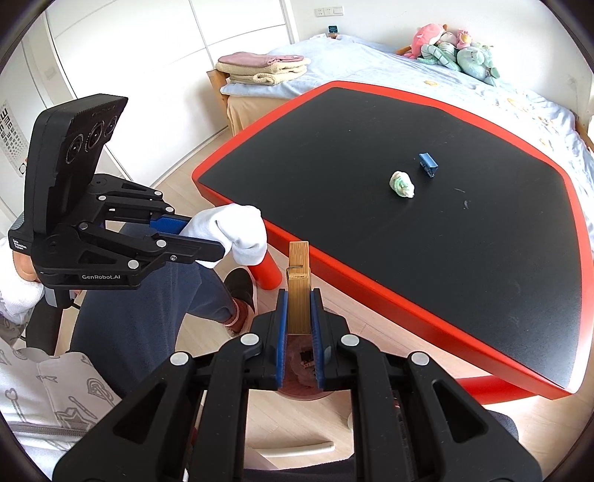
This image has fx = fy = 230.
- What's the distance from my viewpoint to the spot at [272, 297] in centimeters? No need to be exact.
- About 72 cm.
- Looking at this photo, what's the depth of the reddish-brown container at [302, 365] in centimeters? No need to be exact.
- About 55 cm.
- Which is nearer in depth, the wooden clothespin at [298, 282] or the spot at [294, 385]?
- The wooden clothespin at [298, 282].
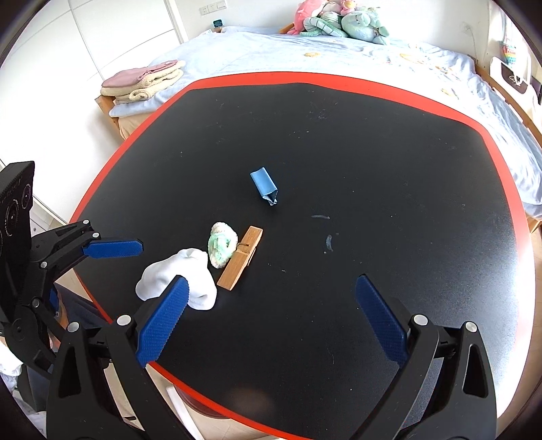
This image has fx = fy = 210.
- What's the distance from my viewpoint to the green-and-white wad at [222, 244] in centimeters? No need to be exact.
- About 16 cm.
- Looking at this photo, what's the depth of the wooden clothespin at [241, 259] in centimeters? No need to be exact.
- About 16 cm.
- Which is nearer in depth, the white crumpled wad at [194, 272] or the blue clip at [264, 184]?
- The white crumpled wad.
